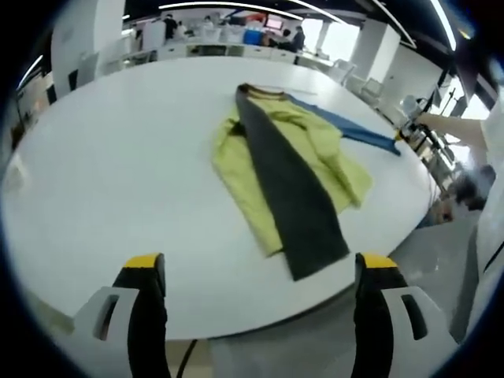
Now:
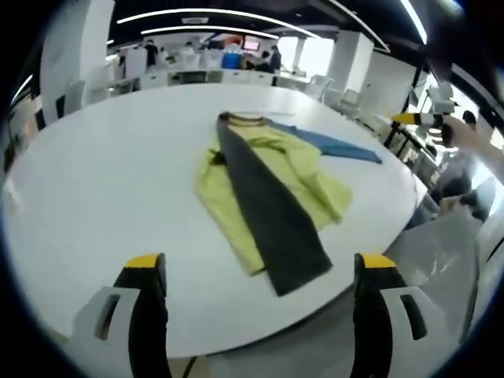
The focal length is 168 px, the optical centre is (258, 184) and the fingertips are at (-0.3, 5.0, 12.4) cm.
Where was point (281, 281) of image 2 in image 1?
[298, 264]
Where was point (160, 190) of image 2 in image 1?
[173, 159]
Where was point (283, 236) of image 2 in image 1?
[303, 216]
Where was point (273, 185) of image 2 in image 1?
[294, 161]
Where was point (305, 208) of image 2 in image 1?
[326, 188]
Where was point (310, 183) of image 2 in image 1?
[331, 163]
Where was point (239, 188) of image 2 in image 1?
[259, 161]
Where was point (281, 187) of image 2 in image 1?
[302, 164]
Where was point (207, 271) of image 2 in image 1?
[220, 249]
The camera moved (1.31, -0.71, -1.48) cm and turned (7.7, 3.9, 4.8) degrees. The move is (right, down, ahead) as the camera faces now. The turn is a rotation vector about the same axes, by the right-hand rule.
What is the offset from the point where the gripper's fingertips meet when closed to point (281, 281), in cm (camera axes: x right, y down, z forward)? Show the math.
Same point in image 1: (298, 264)
Lens distortion: too large to triangulate
Depth by eye: about 17.2 cm
Right of the camera: about 2.7 cm
Down from the camera: about 11.4 cm
From the fingertips = (right, down, depth) - fingertips = (2.7, 11.4, 17.2) - (-0.3, 5.0, 12.4) = (3.0, 6.4, 4.8) cm
If I closed now, would that point be between the fingertips? no
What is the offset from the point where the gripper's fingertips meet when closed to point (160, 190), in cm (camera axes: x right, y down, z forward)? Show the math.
Same point in image 1: (173, 159)
Lens distortion: too large to triangulate
Depth by eye: about 24.3 cm
Right of the camera: about -16.3 cm
Down from the camera: about 0.9 cm
From the fingertips = (right, down, depth) - fingertips = (-16.3, 0.9, 24.3) - (-0.3, 5.0, 12.4) = (-16.0, -4.1, 11.9) cm
If I closed now, would that point be between the fingertips? no
